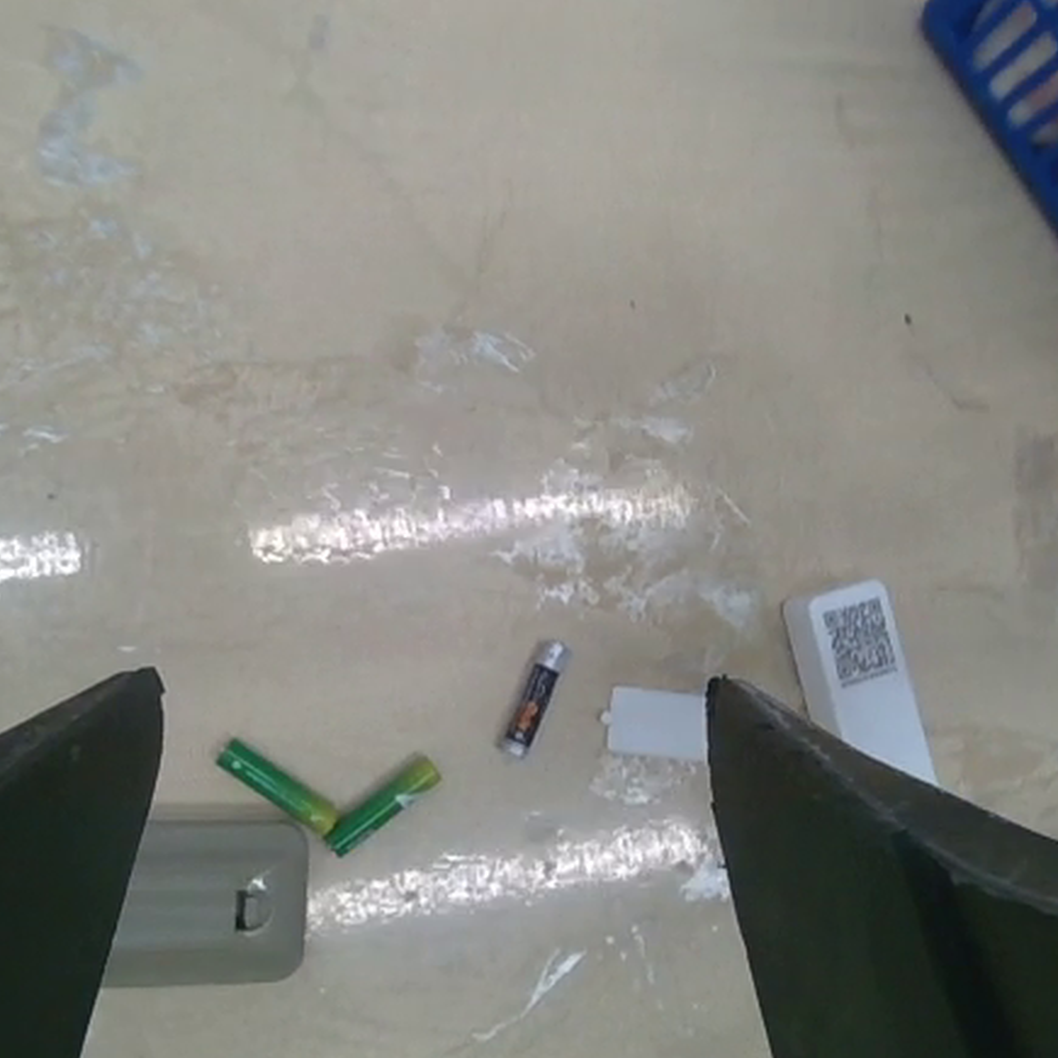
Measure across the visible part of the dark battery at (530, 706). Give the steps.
Actual size ≈ 4.2 cm
Edge pixels: (510, 754), (558, 642)
Size in the image = √((558 − 510)² + (754 − 642)²) = 122 px
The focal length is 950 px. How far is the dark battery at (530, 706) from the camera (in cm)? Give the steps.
Distance = focal length × actual size / size in the image = 950 × 4.2 / 122 = 32.7 cm
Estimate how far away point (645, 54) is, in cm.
38.2
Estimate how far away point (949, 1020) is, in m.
0.073
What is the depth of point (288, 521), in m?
0.326
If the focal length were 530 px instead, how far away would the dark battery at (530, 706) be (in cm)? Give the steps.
Distance = focal length × actual size / size in the image = 530 × 4.2 / 122 = 18.2 cm
